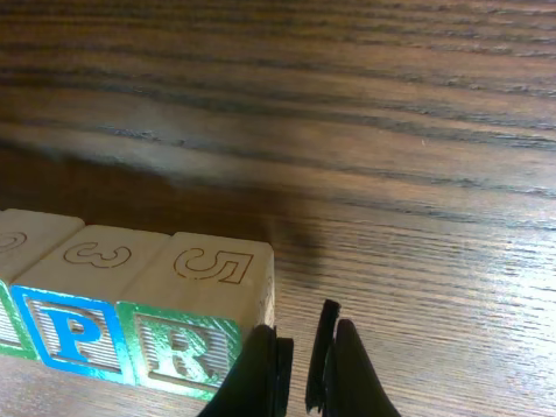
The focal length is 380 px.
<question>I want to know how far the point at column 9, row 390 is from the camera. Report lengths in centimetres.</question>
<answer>18.2 centimetres</answer>
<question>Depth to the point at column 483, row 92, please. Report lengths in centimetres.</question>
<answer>7.7 centimetres</answer>
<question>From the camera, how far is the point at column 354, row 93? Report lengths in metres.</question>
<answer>0.083 metres</answer>
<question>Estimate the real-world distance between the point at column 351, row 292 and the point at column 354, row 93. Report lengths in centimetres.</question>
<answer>5.6 centimetres</answer>
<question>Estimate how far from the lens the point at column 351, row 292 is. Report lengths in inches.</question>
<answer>4.3 inches</answer>
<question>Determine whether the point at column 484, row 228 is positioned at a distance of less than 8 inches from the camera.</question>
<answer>yes</answer>
